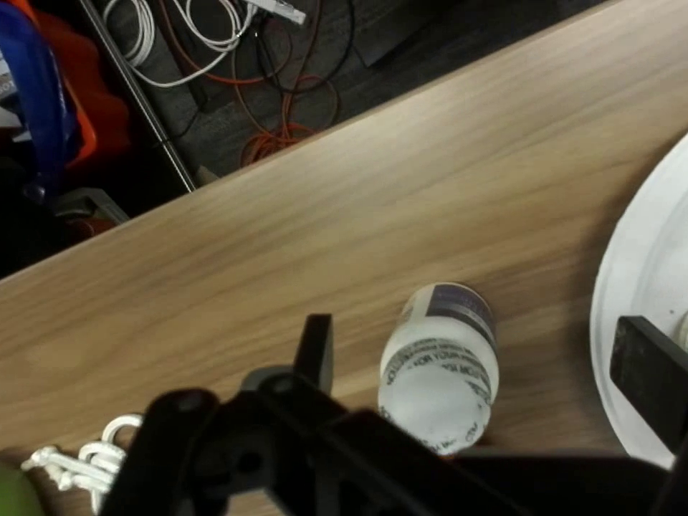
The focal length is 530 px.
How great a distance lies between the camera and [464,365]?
0.581 ft

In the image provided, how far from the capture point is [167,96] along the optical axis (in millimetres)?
1474

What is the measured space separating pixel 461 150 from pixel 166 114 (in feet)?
4.588

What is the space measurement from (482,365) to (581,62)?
0.455 ft

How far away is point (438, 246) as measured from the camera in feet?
0.835

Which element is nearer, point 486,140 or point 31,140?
point 486,140

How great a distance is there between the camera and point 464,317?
0.207 metres

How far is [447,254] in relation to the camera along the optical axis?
25.4 cm

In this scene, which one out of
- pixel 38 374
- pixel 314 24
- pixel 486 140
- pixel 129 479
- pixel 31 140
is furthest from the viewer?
pixel 314 24

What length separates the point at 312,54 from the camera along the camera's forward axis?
134.4cm

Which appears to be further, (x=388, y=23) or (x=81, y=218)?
(x=81, y=218)

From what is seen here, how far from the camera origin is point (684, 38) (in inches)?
8.28

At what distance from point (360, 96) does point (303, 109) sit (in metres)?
0.156

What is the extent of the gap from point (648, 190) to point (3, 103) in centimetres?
125.8

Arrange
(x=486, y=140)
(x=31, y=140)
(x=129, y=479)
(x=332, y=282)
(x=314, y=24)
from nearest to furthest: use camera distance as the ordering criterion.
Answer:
1. (x=129, y=479)
2. (x=486, y=140)
3. (x=332, y=282)
4. (x=31, y=140)
5. (x=314, y=24)

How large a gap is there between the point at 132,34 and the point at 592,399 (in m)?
1.538

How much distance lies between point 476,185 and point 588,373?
0.106m

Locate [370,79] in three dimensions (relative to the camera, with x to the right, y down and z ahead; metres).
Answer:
(0.067, -0.448, 1.321)

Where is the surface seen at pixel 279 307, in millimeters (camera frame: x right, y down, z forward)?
(-34, 26, 283)

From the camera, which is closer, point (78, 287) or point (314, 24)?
point (78, 287)

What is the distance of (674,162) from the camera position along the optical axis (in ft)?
0.657

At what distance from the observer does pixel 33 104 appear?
3.572ft

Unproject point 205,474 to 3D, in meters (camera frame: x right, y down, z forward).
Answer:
(-0.025, 0.040, 0.098)
